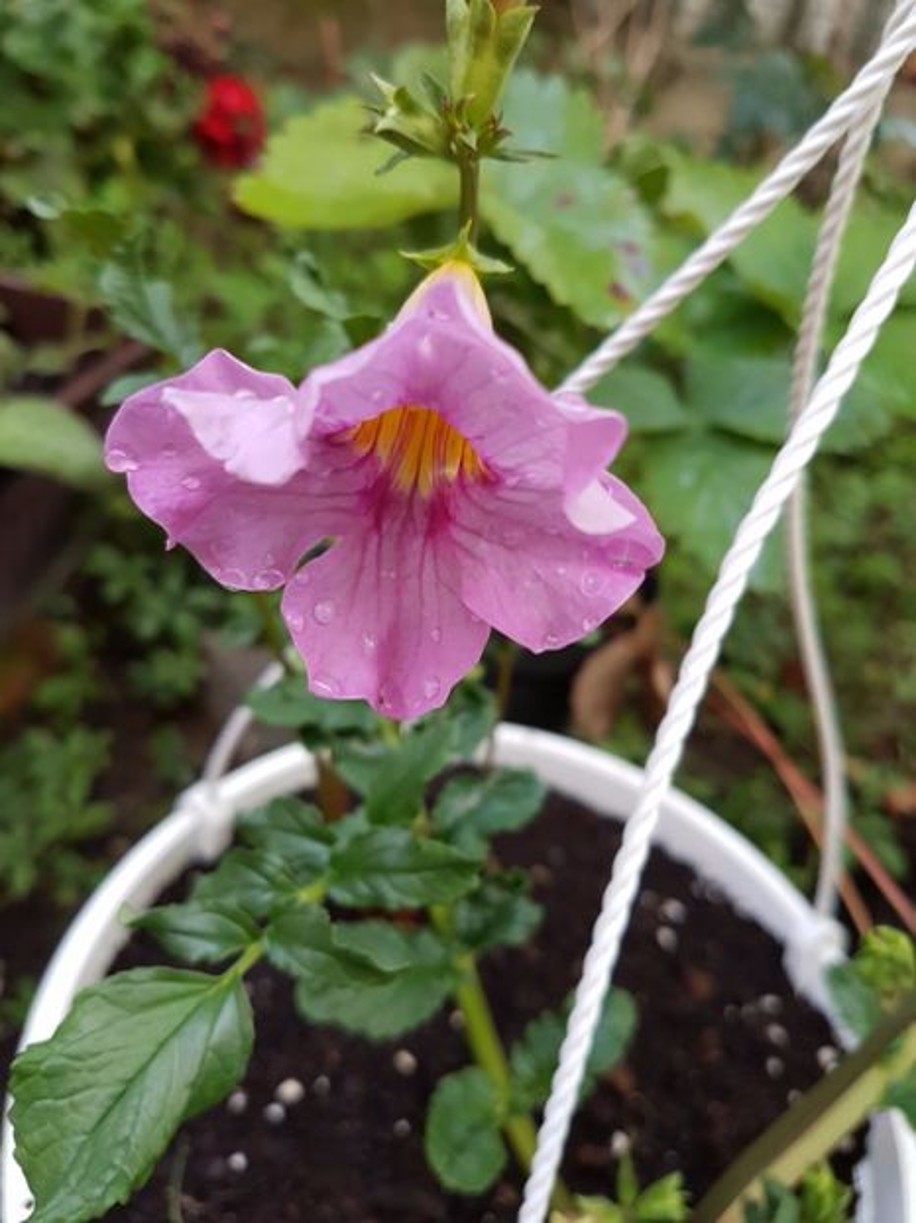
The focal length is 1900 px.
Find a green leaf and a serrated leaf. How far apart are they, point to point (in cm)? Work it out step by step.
Green leaf: pixel (569, 203), depth ≈ 44.4 cm
Serrated leaf: pixel (339, 175), depth ≈ 45.4 cm
Offset across the image ≈ 5.5 cm
Depth offset = 45.4 - 44.4 = 1.0 cm
Distance = √(offset across the image² + depth offset²) = √(5.5² + 1.0²) = 5.6 cm
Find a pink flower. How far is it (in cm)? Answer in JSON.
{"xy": [398, 500], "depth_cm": 26.6}
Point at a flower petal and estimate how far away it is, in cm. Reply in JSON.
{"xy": [205, 478], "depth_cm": 25.4}
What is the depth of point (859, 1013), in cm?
33.2
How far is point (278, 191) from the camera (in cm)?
44.5
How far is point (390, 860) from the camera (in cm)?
29.5
